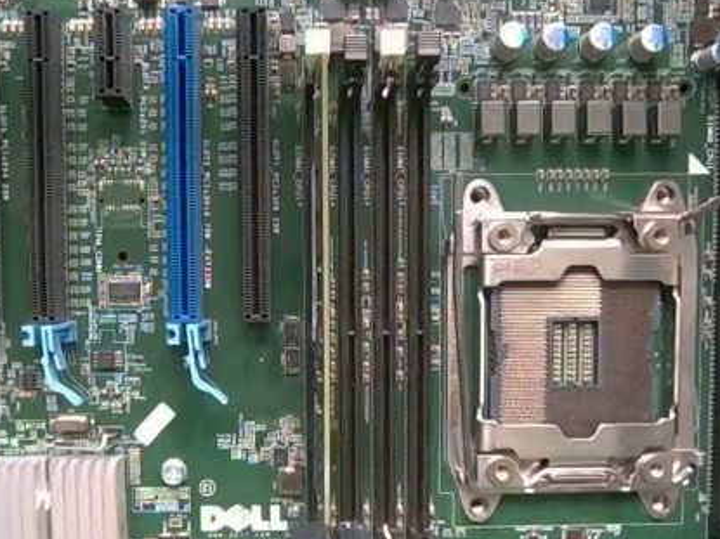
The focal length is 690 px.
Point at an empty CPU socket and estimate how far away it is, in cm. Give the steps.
Location: (576, 349)
Endpoints: (570, 214), (573, 492)
Span in the image = √((573 − 570)² + (492 − 214)²) = 278 px
True span ≈ 8.4 cm
Distance = focal length × true span / span in the image = 690 × 8.4 / 278 = 20.8 cm
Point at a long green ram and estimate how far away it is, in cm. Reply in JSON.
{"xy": [327, 292], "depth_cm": 19.0}
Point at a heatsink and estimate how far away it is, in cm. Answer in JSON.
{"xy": [49, 526], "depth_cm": 20.3}
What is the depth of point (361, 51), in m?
0.185
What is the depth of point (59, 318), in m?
0.200
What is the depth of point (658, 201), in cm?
20.6
